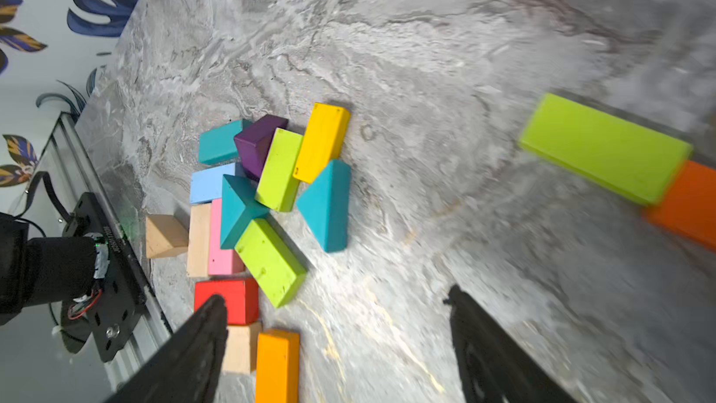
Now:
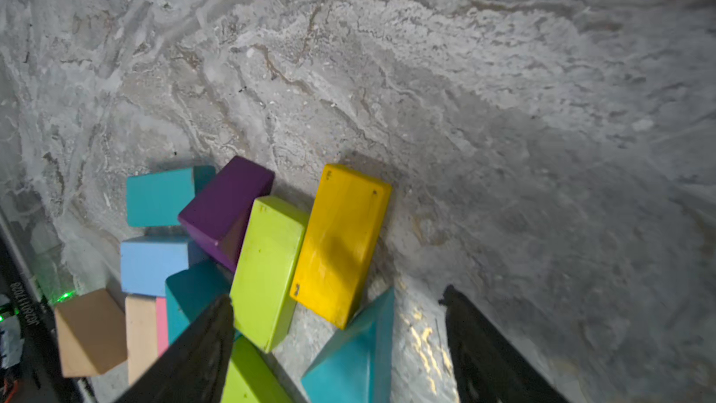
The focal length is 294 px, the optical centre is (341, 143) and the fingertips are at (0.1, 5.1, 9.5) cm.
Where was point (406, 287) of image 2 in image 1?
[356, 165]
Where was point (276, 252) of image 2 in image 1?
[286, 153]
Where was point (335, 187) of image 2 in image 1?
[319, 112]
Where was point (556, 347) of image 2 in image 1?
[428, 178]
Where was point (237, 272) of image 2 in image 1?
[263, 170]
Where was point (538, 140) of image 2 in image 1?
[418, 79]
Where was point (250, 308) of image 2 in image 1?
[269, 188]
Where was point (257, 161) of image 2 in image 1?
[279, 115]
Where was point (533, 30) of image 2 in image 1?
[414, 29]
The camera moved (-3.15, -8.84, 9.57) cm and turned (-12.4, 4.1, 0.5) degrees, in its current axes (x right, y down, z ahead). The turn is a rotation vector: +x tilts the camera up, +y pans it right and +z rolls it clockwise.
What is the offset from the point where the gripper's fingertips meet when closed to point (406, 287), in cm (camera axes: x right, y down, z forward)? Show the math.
In image 1: (356, 165)
Lens distortion: small
With the camera's turn undone = (356, 165) rotated by (12.4, -4.1, -0.5) degrees = (335, 101)
Parallax in y = 101 - 287 = -186 px
Pixels from centre = 101 - 143 = -42 px
Depth = (focal length * move down - pixels from centre * move ahead) / parallax = (294 * (-8.84) - (-42) * 9.57) / (-186) = (-2598.96 - (-401.94)) / (-186) = -2197.02 / (-186) = 11.8 cm
Right of the camera ~ 2.6 cm
Down from the camera ~ 5.4 cm
From the fingertips = (right, down, depth) - fingertips = (2.6, 5.4, 11.8) - (0.1, 5.1, 9.5) = (2.5, 0.3, 2.3) cm
Between the fingers? no
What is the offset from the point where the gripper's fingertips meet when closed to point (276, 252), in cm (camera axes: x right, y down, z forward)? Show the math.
In image 1: (286, 153)
Lens distortion: small
With the camera's turn undone = (286, 153) rotated by (12.4, -4.1, -0.5) degrees = (263, 89)
Parallax in y = 89 - 252 = -163 px
Pixels from centre = 89 - 143 = -54 px
Depth = (focal length * move down - pixels from centre * move ahead) / parallax = (294 * (-8.84) - (-54) * 9.57) / (-163) = (-2598.96 - (-516.78)) / (-163) = -2082.18 / (-163) = 12.8 cm
Right of the camera ~ -2.9 cm
Down from the camera ~ 4.4 cm
From the fingertips = (right, down, depth) - fingertips = (-2.9, 4.4, 12.8) - (0.1, 5.1, 9.5) = (-3.0, -0.7, 3.3) cm
Between the fingers? no
